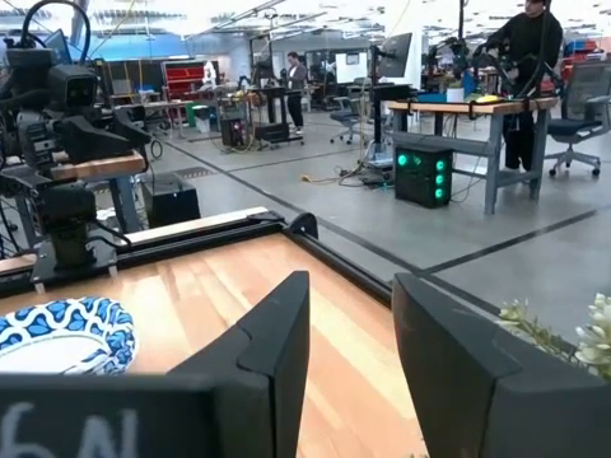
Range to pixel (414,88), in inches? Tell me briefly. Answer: The camera is separated from pixel (414,88) by 148.1 inches.
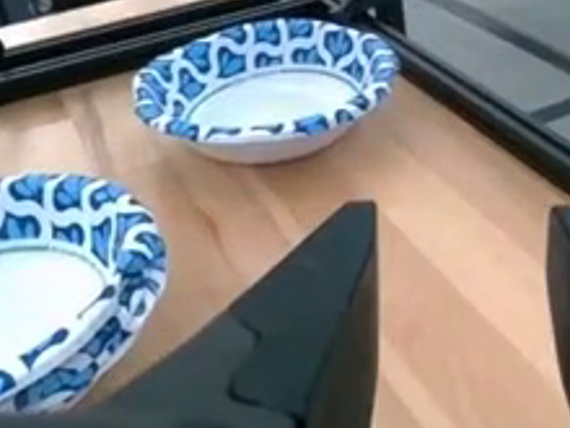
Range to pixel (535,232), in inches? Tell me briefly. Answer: The camera is separated from pixel (535,232) by 17.9 inches.
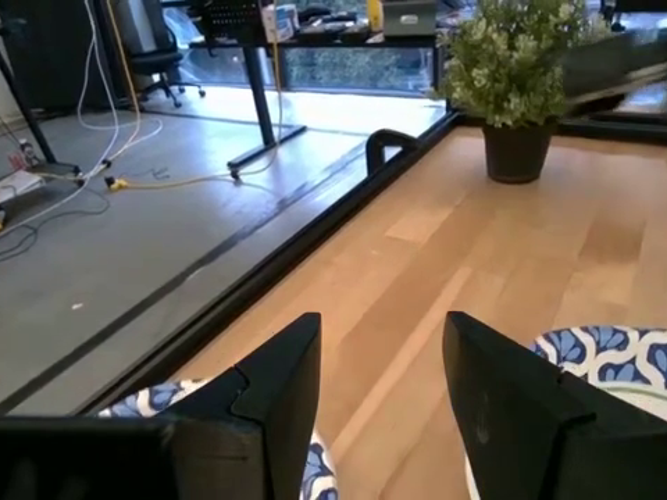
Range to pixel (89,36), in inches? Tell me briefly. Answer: The camera is separated from pixel (89,36) by 140.6 inches.
